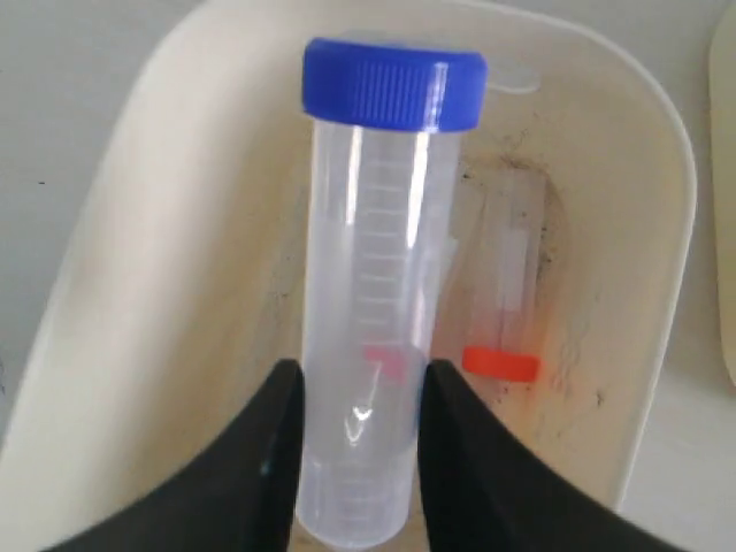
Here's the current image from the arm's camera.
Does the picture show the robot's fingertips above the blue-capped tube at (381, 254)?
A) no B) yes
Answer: A)
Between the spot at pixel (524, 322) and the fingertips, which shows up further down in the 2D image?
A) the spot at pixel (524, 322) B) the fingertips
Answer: B)
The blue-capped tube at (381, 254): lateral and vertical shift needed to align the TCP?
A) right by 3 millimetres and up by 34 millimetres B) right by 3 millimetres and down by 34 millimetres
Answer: A)
